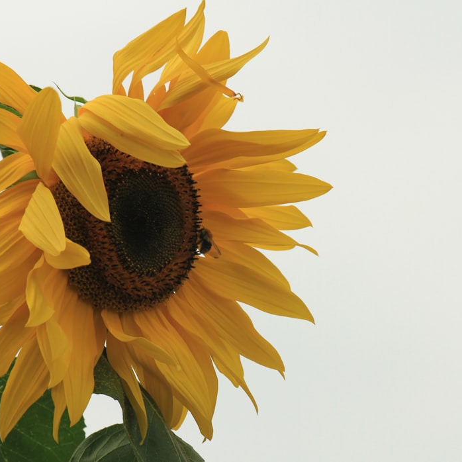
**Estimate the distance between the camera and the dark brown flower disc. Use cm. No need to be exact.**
91 cm

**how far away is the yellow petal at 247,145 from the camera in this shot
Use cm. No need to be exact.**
90 cm

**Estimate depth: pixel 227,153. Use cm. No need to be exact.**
91 cm

